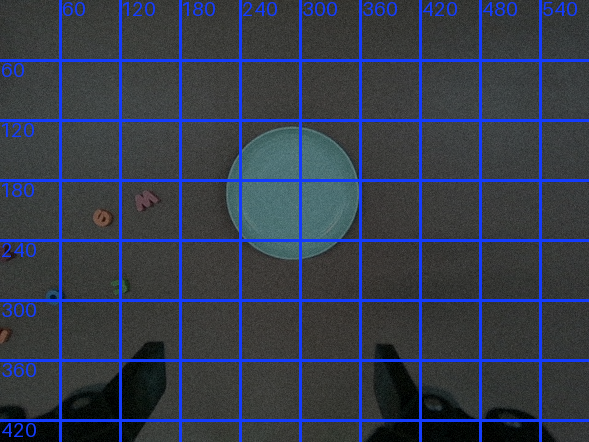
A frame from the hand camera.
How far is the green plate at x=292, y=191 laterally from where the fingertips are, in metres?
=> right: 0.007
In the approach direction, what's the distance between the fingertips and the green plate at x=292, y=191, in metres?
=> 0.399
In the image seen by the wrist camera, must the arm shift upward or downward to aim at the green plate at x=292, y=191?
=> up
